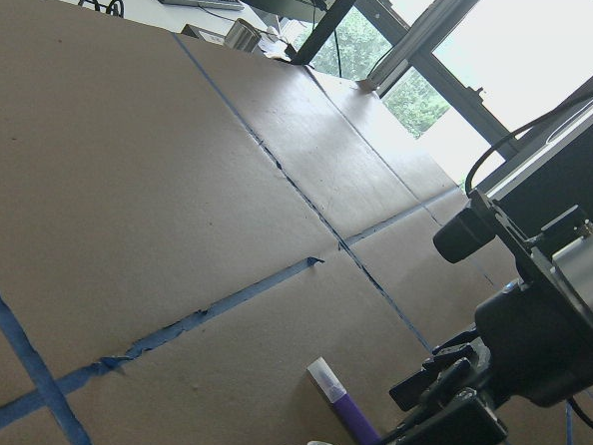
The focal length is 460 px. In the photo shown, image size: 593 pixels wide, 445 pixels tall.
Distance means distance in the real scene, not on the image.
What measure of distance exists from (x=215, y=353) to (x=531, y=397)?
210mm

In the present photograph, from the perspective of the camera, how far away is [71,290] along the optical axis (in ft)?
0.974

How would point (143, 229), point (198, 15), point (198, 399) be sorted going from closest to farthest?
point (198, 399)
point (143, 229)
point (198, 15)

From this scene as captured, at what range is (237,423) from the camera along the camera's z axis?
1.026 feet

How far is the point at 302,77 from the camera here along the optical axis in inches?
38.45

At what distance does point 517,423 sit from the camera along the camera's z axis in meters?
0.575

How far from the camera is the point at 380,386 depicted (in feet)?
1.453

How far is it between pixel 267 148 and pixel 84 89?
0.247m

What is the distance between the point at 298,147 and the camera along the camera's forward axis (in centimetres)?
70.7

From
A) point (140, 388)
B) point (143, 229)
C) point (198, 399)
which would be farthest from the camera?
point (143, 229)

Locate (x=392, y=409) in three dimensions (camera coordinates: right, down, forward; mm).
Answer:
(90, 174, 432)

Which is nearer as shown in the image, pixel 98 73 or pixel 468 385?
pixel 468 385

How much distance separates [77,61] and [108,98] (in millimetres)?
52

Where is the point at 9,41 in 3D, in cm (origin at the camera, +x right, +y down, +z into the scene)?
(-25.9, -16.4, 41.9)

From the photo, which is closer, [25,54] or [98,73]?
[25,54]

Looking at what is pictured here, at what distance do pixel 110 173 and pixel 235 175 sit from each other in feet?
0.526

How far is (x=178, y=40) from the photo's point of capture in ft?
2.205

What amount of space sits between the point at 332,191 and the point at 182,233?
324mm

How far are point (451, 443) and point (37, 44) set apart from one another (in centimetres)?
48.3

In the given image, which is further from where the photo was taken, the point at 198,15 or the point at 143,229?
the point at 198,15

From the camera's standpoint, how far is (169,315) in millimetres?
335

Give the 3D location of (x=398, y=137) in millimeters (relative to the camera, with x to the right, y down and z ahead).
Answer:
(265, -221, 1201)

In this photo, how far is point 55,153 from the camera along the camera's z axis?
0.367 meters
